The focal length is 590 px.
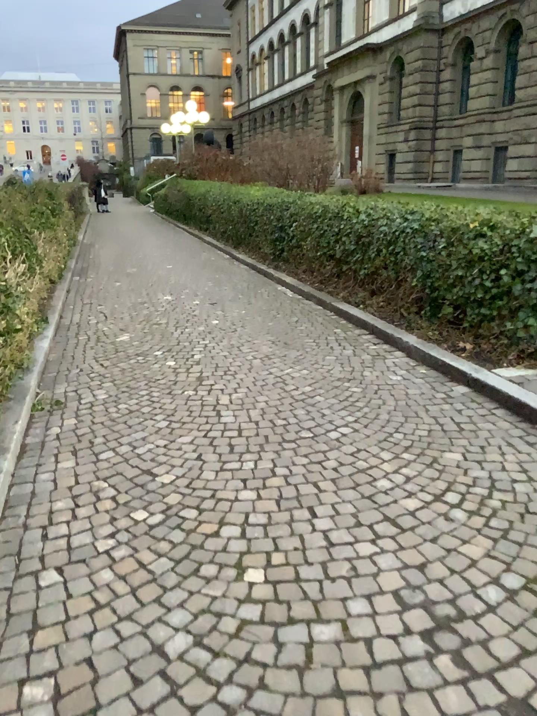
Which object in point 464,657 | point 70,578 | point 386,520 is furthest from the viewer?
point 386,520

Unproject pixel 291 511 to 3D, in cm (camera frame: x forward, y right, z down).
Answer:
(268, 11, 73)

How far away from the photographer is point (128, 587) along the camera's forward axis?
2199 millimetres

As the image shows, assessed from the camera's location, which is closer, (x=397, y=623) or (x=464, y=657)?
(x=464, y=657)

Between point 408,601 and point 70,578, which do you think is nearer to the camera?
point 408,601

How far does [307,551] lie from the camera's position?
2395 millimetres

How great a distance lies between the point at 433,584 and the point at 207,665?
0.88m

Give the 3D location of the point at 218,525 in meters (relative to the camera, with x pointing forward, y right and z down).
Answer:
(2.59, -0.22, 0.77)

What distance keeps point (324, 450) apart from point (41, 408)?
194cm

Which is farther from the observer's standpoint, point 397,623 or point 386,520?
point 386,520

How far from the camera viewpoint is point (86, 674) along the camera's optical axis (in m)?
1.81

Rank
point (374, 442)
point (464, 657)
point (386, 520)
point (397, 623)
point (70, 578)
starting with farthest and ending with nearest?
1. point (374, 442)
2. point (386, 520)
3. point (70, 578)
4. point (397, 623)
5. point (464, 657)

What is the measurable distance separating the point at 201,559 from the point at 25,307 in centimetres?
333

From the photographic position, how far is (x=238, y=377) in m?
4.42

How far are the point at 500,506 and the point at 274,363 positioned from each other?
2328 millimetres

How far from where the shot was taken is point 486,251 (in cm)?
464

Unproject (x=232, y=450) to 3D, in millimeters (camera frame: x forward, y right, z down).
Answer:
(3312, -197, 561)

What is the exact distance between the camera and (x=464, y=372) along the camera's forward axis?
4.36 meters

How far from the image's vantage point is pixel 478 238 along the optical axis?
4859 millimetres

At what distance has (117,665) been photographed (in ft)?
6.06

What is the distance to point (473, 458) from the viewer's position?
315cm

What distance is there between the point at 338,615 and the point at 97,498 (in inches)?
53.1

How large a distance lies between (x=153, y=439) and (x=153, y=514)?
82 centimetres
